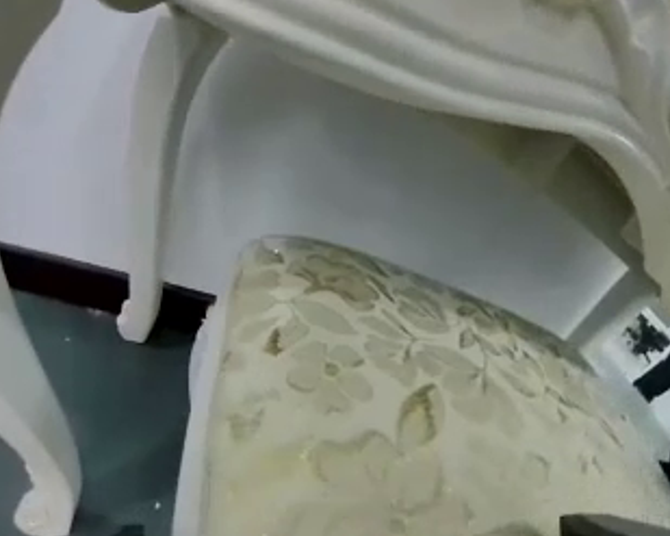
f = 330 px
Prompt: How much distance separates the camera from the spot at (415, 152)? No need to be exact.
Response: That's 53 centimeters.

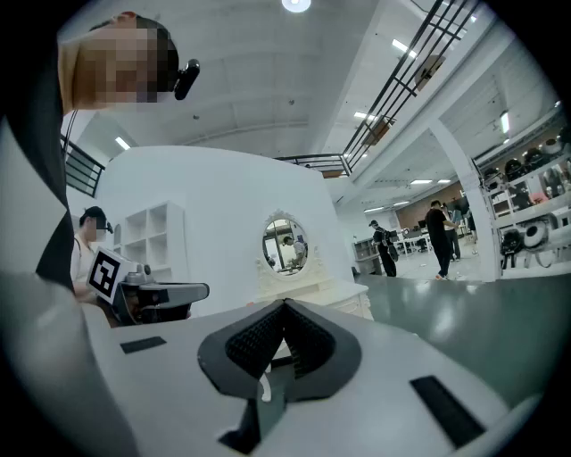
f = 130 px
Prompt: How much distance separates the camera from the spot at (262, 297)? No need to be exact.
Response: That's 116 centimeters.

